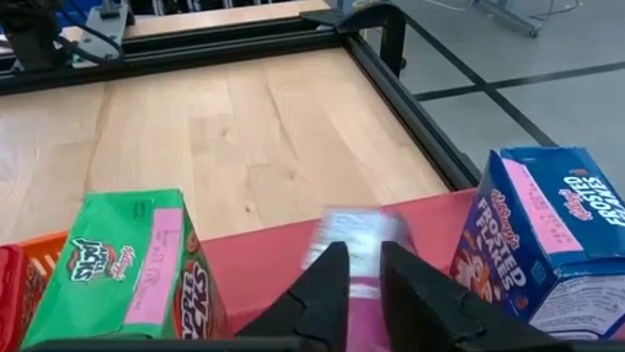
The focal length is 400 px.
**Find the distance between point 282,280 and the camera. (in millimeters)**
It's about 247 millimeters away.

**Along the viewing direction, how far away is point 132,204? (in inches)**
Estimated at 6.4 inches.

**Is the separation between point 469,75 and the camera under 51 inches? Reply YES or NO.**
NO.

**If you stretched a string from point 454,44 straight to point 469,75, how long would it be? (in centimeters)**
Just about 37.7 centimeters.

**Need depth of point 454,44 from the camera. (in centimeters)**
234.0 centimeters.

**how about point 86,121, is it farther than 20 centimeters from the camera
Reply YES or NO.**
YES.

